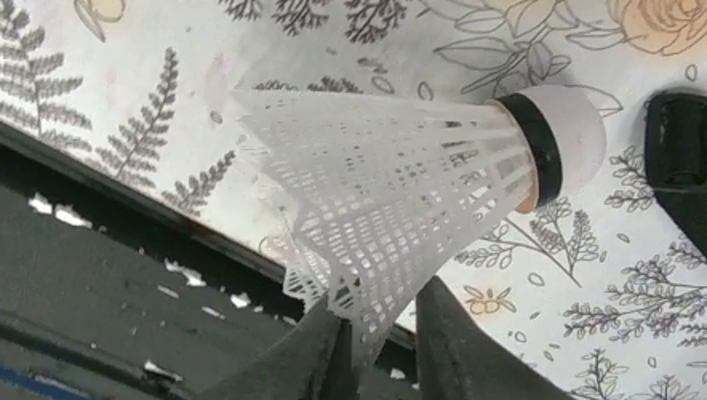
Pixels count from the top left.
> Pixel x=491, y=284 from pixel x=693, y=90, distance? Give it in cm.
~7.5 cm
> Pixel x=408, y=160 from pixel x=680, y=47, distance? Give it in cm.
~7.4 cm
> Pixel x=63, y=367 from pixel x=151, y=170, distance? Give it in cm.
~7.4 cm
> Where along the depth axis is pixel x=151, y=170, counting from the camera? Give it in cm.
~17.0 cm
